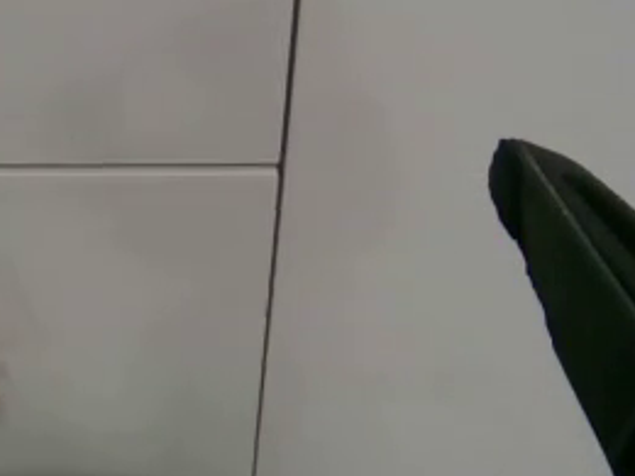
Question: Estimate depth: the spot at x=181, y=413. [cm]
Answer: 46.3

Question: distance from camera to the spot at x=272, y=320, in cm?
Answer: 43.6

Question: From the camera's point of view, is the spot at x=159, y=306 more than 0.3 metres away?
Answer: Yes.

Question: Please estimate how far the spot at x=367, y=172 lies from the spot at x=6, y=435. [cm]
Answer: 25.9

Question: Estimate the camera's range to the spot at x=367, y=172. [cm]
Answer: 38.3

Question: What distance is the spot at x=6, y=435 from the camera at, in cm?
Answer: 44.9

